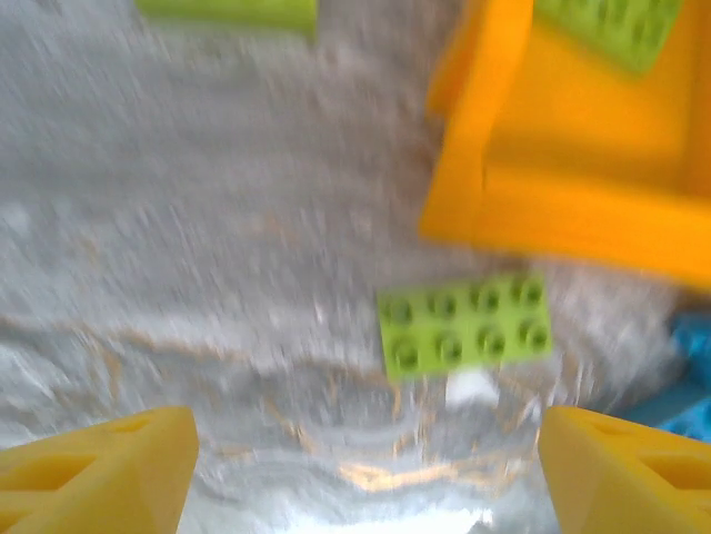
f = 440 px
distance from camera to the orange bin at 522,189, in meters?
0.127 m
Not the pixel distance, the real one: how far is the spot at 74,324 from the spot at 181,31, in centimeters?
11.6 cm
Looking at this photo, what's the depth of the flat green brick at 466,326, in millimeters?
160 mm
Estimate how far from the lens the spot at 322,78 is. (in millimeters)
168 mm
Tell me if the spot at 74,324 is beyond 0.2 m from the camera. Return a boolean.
false
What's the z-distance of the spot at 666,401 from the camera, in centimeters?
16.9 cm
